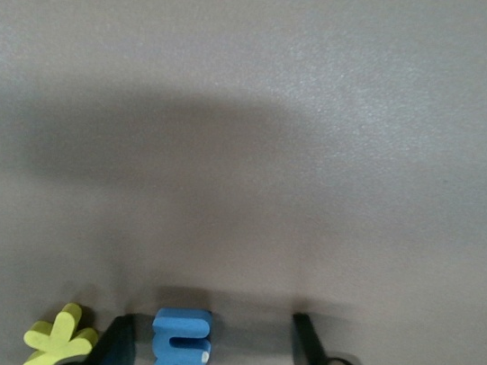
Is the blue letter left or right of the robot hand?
left
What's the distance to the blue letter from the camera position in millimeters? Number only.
147
